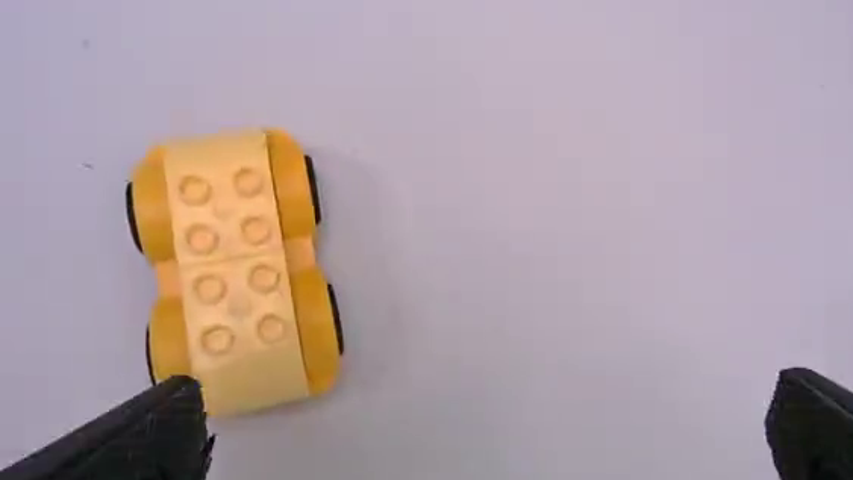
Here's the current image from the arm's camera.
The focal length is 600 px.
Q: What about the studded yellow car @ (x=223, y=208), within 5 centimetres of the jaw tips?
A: no
